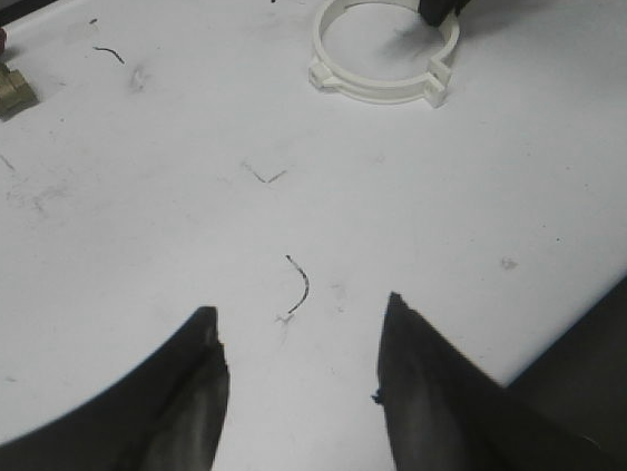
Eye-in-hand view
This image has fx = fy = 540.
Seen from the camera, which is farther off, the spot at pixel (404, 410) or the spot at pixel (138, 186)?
the spot at pixel (138, 186)
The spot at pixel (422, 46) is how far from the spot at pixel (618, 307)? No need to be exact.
256 millimetres
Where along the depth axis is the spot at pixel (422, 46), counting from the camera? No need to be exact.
465 millimetres
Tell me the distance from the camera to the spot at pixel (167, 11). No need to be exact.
488 millimetres
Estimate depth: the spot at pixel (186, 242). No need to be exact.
381 millimetres
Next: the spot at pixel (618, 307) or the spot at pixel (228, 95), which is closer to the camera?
the spot at pixel (618, 307)
